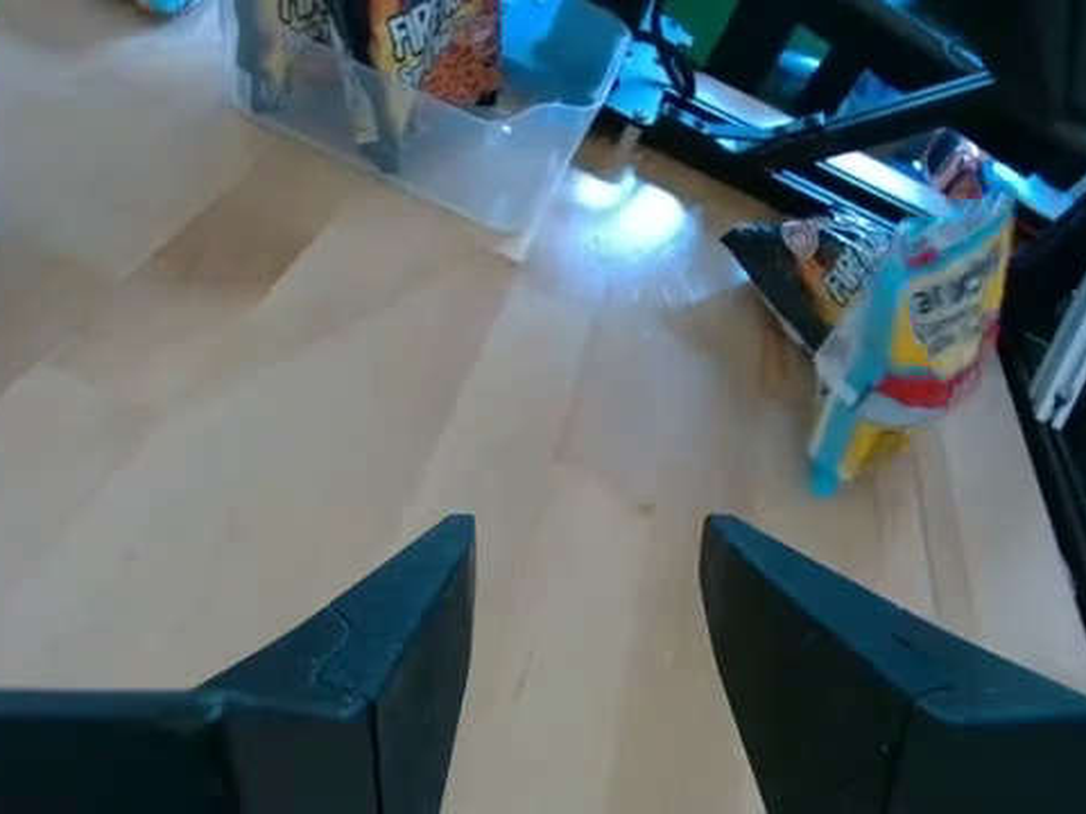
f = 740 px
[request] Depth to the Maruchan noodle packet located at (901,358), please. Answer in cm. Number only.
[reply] 31.6
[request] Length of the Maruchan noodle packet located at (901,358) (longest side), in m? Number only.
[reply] 0.153
